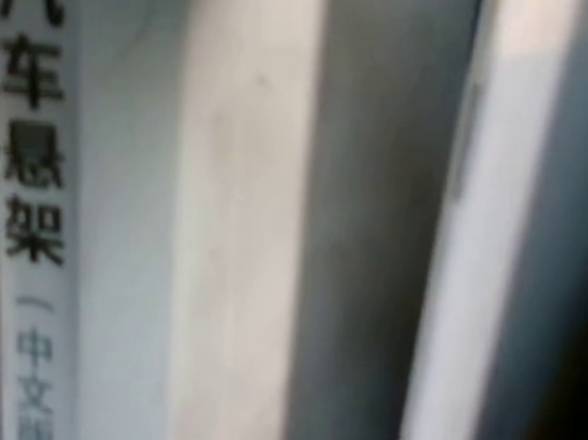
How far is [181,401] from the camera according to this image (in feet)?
0.347

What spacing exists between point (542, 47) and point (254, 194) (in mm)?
28

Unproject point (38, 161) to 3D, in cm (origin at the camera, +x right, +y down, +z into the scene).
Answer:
(-2.5, -0.6, 10.5)

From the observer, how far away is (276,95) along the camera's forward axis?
9.8cm

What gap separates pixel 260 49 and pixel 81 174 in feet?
0.072

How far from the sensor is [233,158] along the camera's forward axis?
98 mm

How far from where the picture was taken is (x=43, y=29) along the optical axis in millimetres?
100

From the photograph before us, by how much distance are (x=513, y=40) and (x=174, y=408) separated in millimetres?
47

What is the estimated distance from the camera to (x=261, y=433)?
112 millimetres

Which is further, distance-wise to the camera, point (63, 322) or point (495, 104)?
point (63, 322)

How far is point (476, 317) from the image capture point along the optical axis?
0.336ft

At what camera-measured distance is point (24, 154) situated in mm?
105

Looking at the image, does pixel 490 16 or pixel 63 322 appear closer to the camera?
pixel 490 16

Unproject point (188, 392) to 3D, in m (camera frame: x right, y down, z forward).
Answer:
(-0.010, 0.017, 0.105)

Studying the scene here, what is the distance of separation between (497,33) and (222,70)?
0.023m

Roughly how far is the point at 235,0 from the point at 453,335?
0.036 meters

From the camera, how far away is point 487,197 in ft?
0.310

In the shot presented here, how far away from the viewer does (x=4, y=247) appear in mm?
111

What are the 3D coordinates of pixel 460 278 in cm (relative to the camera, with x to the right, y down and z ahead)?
(1.4, 0.5, 9.6)
